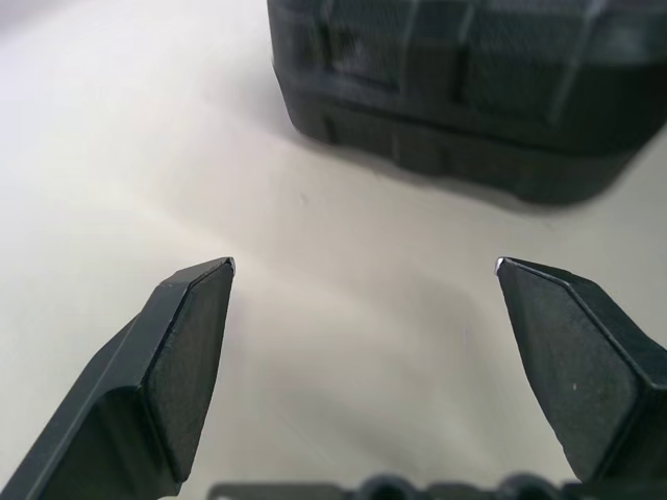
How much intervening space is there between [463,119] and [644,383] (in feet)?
0.27

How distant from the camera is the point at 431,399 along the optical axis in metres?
0.09

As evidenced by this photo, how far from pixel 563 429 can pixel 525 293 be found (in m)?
0.03

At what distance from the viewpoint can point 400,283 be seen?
116 millimetres

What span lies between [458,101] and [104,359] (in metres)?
0.10

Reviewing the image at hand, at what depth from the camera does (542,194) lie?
0.418 ft

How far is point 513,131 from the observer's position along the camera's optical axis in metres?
0.11

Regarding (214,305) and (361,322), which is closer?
(214,305)

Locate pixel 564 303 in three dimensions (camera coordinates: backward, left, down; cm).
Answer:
(-7.5, -4.2, 1.0)

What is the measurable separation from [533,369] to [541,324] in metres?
0.01

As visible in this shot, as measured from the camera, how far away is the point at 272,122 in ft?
0.55

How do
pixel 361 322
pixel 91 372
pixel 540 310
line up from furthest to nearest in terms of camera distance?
pixel 361 322, pixel 540 310, pixel 91 372

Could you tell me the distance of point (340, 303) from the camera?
11.4 cm

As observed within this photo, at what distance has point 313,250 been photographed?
0.426 ft

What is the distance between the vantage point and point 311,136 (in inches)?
6.21

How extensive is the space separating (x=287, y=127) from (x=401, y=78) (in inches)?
2.46

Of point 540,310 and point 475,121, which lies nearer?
point 540,310

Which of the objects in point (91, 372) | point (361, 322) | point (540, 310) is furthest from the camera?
point (361, 322)

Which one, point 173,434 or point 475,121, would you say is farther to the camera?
point 475,121

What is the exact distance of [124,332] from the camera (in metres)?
0.07

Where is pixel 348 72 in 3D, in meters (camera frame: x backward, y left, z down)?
(-0.125, -0.005, -0.054)

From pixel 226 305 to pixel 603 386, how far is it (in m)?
0.07

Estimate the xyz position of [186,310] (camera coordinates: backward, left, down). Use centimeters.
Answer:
(-7.1, 2.6, 1.1)
